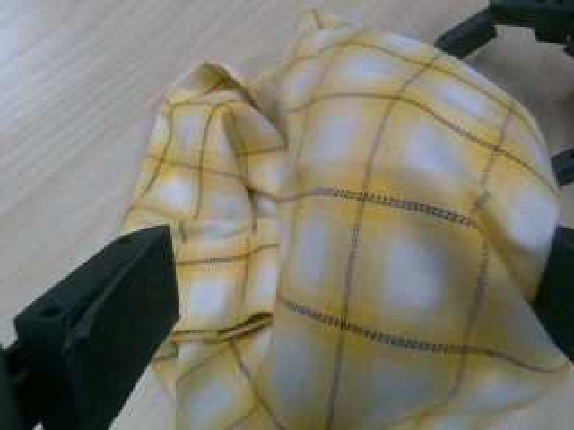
(1) Can you tell how far the spot at pixel (x=298, y=335) is from the camera?
Solution: 9.9 cm
(2) Can you tell how far the spot at pixel (x=438, y=339) is from the camera?
Solution: 9.2 cm
(3) Can you tell how far the spot at pixel (x=458, y=335) is from the camera?
Solution: 9.2 cm
(4) Can you tell how far the spot at pixel (x=171, y=187) is from the camera?
Solution: 17.7 cm
(5) Can you tell how far the spot at pixel (x=128, y=34) is from the camera?
Solution: 22.6 cm
(6) Can you tell how far the spot at pixel (x=9, y=163) is from the camera?
Solution: 18.4 cm
